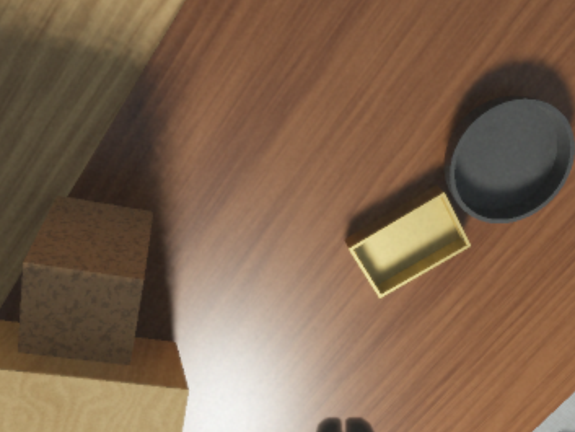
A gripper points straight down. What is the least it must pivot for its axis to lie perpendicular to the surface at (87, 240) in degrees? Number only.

90

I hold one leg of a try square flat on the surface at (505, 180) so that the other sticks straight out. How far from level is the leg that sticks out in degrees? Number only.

90

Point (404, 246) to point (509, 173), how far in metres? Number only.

0.080

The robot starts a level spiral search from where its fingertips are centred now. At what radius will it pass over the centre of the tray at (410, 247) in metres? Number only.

0.142

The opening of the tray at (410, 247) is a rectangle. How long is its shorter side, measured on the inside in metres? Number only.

0.041

